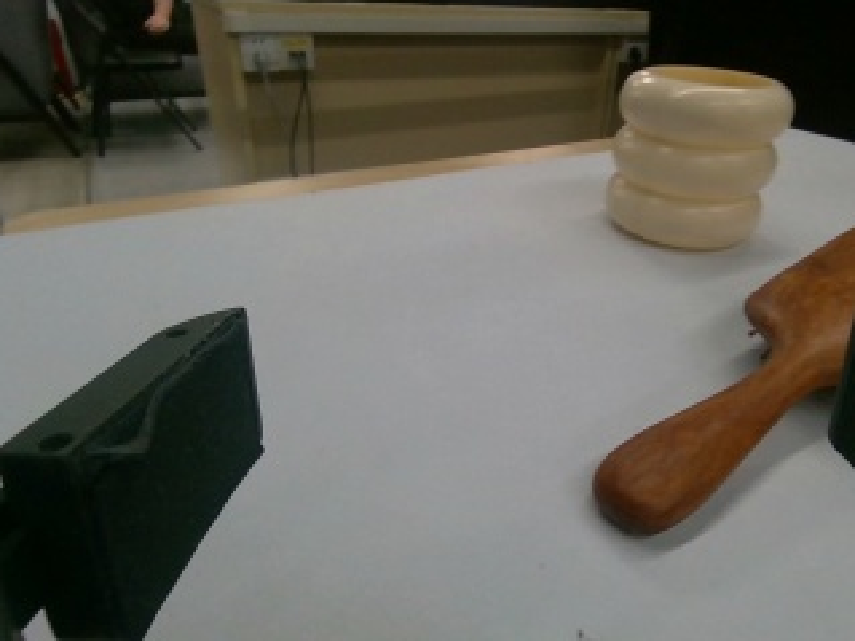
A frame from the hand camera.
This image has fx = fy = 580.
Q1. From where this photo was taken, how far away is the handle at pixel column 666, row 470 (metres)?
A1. around 0.181 m

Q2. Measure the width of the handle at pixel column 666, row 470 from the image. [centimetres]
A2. around 2.3 cm

